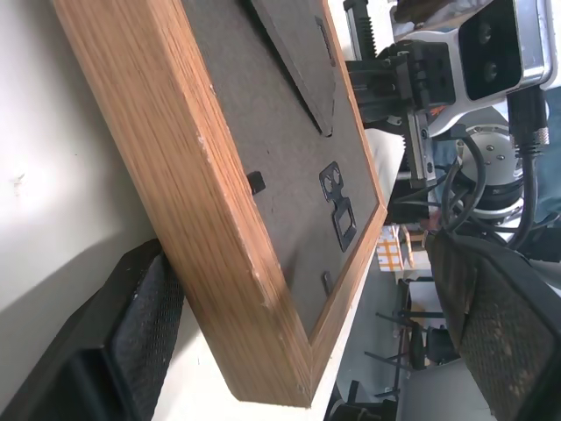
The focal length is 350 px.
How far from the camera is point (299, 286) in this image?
9.6cm

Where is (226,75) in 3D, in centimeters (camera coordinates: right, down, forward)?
(-1.3, -3.4, 8.5)

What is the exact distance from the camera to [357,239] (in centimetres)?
15.2

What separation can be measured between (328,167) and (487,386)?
0.285 ft

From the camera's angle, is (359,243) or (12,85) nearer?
(12,85)

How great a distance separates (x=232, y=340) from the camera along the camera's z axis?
0.08 metres

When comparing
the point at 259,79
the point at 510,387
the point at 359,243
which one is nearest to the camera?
the point at 510,387

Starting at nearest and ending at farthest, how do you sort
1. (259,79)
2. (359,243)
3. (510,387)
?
(510,387)
(259,79)
(359,243)

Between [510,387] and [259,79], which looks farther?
[259,79]

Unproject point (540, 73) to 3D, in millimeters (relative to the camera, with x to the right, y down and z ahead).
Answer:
(113, -60, 148)

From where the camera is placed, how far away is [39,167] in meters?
0.07

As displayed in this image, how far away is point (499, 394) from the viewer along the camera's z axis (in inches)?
2.71

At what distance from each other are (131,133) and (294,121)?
0.06 meters

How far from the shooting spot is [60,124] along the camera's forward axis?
0.08 metres

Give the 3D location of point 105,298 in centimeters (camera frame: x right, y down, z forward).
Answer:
(-3.2, 1.6, 6.3)

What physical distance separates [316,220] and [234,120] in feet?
0.15

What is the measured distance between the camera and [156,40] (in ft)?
0.21

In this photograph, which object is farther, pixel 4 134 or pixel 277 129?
pixel 277 129

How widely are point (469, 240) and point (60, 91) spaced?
100mm

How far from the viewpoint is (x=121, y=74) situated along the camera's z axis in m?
0.07

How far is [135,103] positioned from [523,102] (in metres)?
0.18

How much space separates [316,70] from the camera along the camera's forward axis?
0.441 feet
